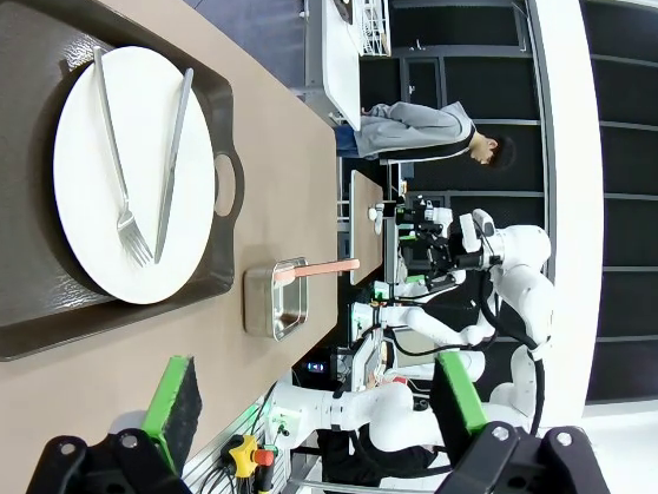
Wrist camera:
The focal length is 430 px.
Point [631, 21] or point [410, 324], farther from camera? -> Point [631, 21]
Find the distance between point [339, 347] and the camera. -> 220 cm
distance from camera to point [360, 250]? -> 227 cm
